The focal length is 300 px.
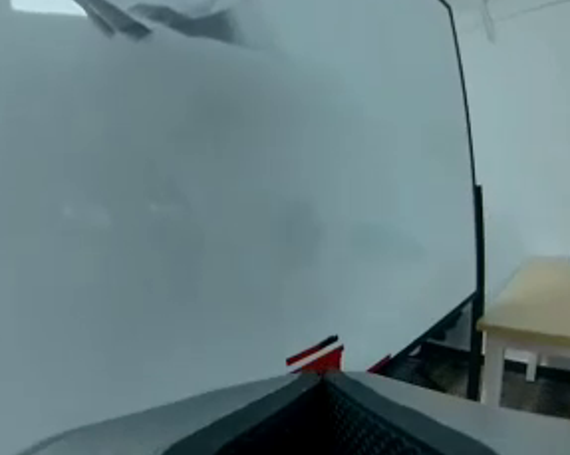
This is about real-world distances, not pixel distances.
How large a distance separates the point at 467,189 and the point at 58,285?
2.835ft

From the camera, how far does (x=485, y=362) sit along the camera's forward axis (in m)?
0.741

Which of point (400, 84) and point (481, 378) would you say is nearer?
point (400, 84)

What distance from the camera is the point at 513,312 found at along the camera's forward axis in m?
0.753

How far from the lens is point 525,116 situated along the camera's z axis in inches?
50.03

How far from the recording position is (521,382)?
1288mm

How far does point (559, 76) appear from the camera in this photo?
1102 millimetres

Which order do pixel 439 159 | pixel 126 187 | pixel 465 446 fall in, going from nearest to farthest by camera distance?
pixel 465 446, pixel 126 187, pixel 439 159

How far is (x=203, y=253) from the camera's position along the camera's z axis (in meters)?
0.304

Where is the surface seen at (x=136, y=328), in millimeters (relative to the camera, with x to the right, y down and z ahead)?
(-141, 95, 262)

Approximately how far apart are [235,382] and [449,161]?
0.656 metres

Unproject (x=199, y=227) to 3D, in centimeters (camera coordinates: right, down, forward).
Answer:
(-8.7, 0.0, 30.1)

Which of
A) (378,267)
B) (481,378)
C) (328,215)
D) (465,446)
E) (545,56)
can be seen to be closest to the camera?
(465,446)

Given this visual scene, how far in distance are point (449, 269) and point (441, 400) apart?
0.680 metres

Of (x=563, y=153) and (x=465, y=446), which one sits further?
(x=563, y=153)

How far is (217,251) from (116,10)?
0.868 feet

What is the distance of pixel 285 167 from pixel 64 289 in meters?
0.266

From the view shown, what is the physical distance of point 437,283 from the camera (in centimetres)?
61.4

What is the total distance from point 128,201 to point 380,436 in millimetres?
266

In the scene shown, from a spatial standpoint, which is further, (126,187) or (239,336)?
(239,336)

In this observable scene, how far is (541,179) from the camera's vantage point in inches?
48.98

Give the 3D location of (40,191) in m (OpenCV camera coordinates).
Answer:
(-0.205, -0.029, 0.215)

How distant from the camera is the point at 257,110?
33.9 cm
